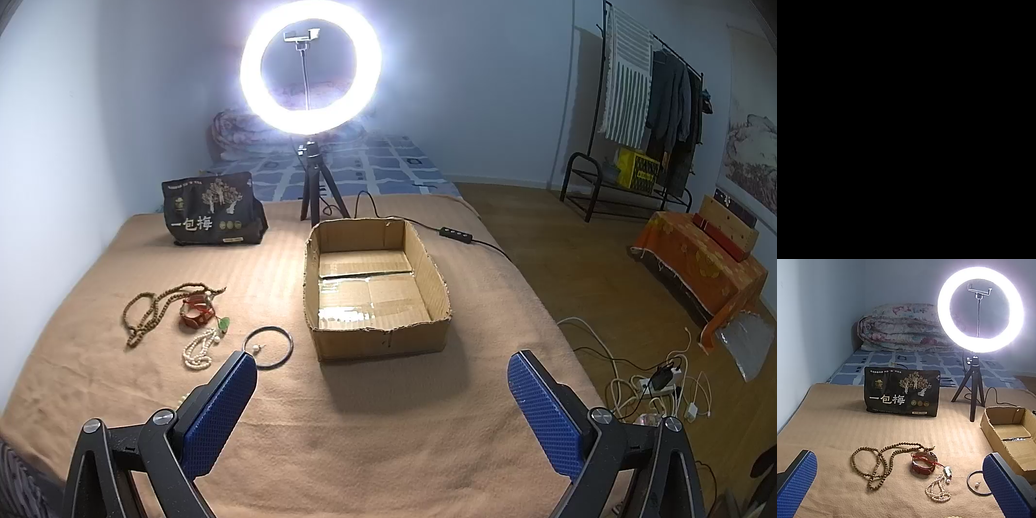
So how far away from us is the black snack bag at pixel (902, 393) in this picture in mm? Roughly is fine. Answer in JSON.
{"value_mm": 616}

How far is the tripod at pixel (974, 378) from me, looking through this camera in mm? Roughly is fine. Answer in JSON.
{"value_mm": 613}

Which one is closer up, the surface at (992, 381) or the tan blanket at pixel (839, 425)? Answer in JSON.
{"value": "tan blanket at pixel (839, 425)"}

